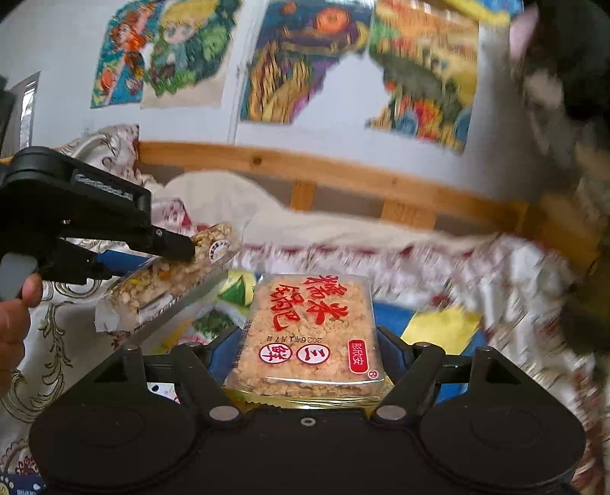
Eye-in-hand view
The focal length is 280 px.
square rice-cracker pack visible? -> yes
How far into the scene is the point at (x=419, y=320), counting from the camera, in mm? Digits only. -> 342
